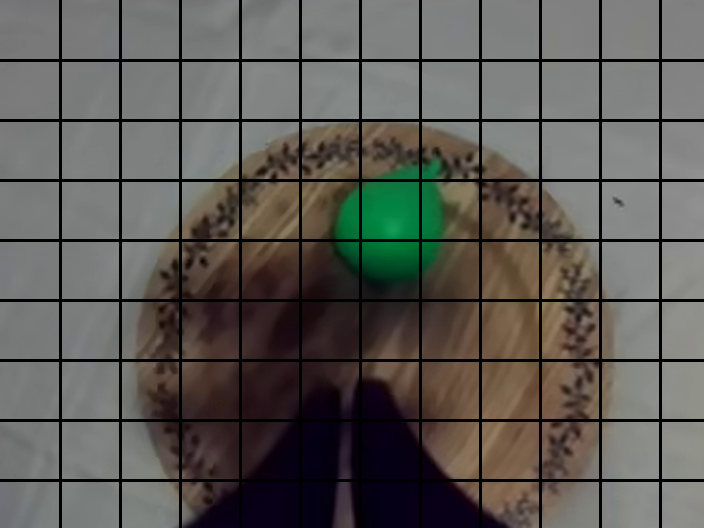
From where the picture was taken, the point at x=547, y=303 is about 16.5 inches away.
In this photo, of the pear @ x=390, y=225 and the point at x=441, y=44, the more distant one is the point at x=441, y=44.
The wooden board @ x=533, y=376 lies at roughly 16.3 inches from the camera.
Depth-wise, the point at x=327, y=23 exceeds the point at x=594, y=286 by 2.7 inches.
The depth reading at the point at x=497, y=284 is 16.9 inches.
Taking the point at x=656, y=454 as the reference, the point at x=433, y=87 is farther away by 2.6 inches.
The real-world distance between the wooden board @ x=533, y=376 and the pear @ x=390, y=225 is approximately 5.3 inches.
